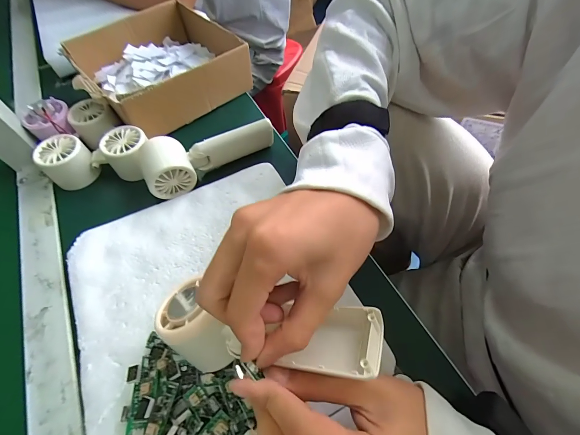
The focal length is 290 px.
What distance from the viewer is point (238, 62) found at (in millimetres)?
417

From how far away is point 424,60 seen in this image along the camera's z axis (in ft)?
0.824

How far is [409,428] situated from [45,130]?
19.46 inches

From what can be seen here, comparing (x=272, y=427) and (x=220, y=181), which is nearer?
(x=272, y=427)

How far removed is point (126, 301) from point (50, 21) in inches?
23.39

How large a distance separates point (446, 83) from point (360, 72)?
0.089 m

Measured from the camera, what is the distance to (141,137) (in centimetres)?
36.1

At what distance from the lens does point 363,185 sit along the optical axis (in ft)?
0.591

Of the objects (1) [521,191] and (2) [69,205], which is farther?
(2) [69,205]

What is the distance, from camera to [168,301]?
0.233 metres

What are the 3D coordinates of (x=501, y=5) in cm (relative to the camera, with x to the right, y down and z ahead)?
(14.3, -14.3, 19.7)

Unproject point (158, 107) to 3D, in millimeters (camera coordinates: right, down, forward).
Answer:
(-172, -145, 383)

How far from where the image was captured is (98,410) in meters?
0.237

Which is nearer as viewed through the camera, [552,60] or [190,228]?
[552,60]

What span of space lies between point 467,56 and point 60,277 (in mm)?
434

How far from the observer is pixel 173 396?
0.225m

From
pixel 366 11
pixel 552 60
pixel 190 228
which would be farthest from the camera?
pixel 190 228

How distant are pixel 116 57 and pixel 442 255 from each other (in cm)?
59.2

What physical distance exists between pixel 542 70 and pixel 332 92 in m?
0.143

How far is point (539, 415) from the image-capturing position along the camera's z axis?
24.4 cm

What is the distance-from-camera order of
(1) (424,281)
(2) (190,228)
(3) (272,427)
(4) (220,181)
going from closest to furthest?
(3) (272,427), (2) (190,228), (4) (220,181), (1) (424,281)

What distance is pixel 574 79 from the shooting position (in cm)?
16.9

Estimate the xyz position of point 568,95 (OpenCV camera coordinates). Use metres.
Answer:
(0.165, -0.072, 0.173)
